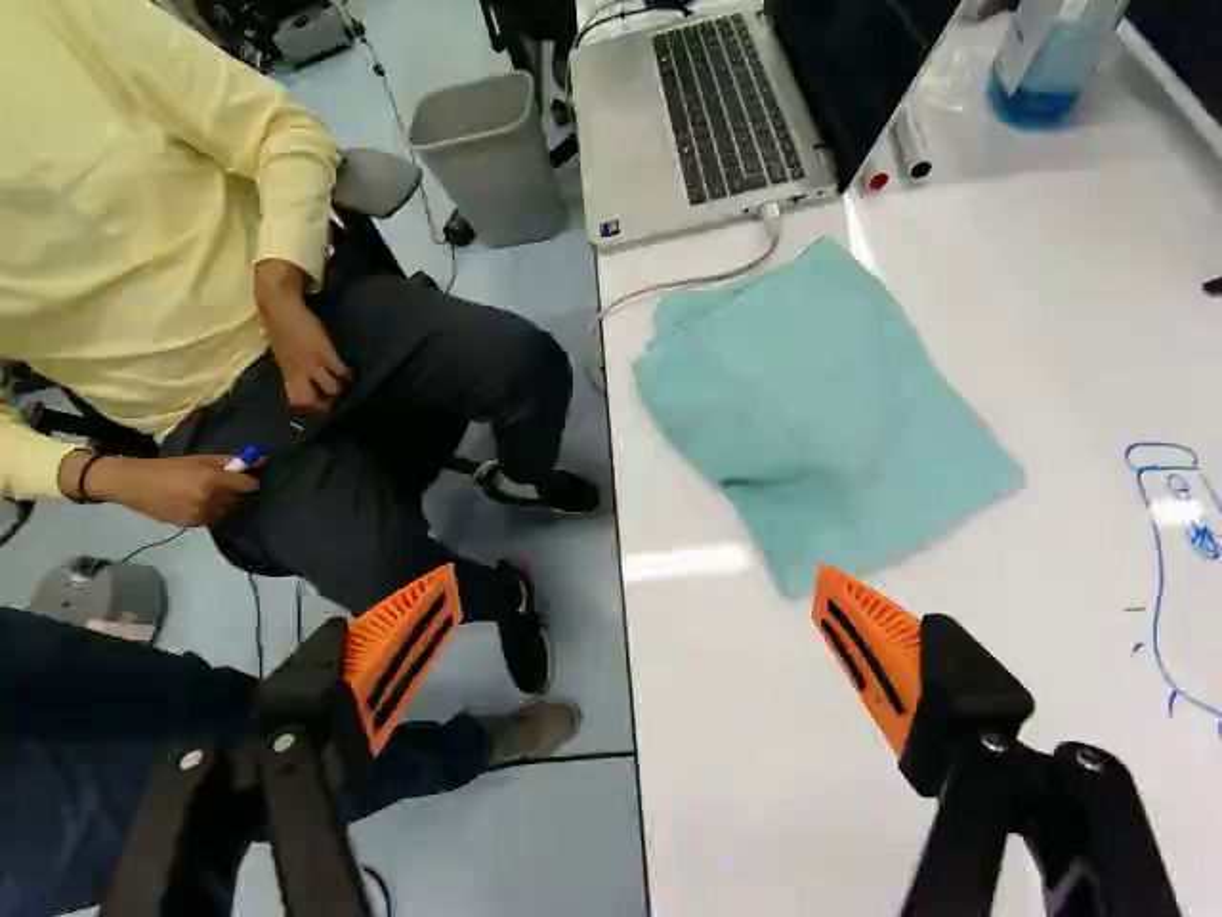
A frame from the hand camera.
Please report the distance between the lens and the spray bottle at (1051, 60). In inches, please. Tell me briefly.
The spray bottle at (1051, 60) is at a depth of 13.7 inches.
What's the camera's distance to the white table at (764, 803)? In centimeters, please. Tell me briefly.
The white table at (764, 803) sits 25.7 centimeters from the camera.
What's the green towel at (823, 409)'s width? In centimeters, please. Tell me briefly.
In reality, the green towel at (823, 409) is 17.6 centimeters wide.
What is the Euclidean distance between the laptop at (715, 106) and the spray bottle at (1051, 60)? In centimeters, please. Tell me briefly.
distance from the laptop at (715, 106) to the spray bottle at (1051, 60) is roughly 27.6 centimeters
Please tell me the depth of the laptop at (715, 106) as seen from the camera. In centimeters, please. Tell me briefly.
The estimated depth of the laptop at (715, 106) from the camera is 45.1 centimeters.
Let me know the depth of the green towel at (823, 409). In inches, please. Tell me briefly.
Along the camera's viewing axis, the green towel at (823, 409) is 12.0 inches out.
